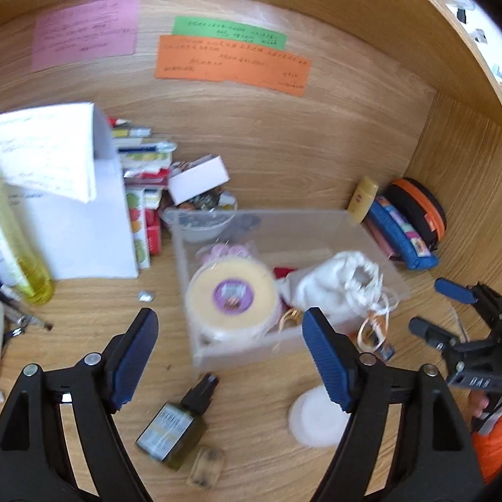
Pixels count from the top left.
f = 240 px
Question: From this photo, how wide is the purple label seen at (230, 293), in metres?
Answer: 0.03 m

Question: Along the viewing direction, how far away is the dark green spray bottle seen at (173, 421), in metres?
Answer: 0.14 m

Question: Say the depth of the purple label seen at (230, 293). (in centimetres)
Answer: 17 cm

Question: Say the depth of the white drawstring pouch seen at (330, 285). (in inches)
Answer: 8 in

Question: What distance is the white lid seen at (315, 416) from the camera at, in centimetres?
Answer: 16 cm

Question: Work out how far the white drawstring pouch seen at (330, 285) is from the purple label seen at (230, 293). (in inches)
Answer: 4 in

